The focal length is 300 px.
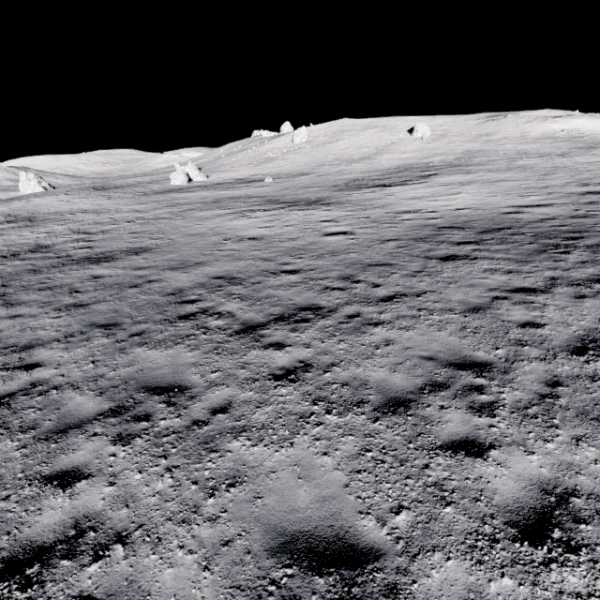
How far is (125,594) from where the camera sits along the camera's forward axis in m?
3.11

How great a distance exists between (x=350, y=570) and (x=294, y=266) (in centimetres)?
958

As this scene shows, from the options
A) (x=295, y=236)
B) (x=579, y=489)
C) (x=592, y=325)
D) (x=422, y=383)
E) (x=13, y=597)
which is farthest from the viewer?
(x=295, y=236)

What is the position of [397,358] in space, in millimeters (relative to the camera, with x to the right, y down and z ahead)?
(1992, 1203, 6160)

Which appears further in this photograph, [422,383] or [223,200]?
[223,200]

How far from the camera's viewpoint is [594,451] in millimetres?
4043

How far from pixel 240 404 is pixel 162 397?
1.58m

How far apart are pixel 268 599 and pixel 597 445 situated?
4.64 metres

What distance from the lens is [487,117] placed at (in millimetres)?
61094

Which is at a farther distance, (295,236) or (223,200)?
(223,200)

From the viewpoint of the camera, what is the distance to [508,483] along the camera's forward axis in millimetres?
3773

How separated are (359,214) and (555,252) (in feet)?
35.5

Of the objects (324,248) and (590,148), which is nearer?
(324,248)

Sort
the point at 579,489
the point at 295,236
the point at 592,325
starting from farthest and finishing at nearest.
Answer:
the point at 295,236 > the point at 592,325 > the point at 579,489

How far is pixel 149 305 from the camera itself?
9.66 m

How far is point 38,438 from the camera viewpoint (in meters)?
5.10

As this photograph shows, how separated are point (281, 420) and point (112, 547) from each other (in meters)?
2.55

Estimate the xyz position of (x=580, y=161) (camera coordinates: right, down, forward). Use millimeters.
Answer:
(29102, -14332, 31094)

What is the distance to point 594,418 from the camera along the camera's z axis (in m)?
4.50

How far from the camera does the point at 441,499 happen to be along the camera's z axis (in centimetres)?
368

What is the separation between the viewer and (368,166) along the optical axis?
43.6m

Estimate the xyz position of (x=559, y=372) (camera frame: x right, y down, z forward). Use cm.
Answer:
(467, 131, 541)

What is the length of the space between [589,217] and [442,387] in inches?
613
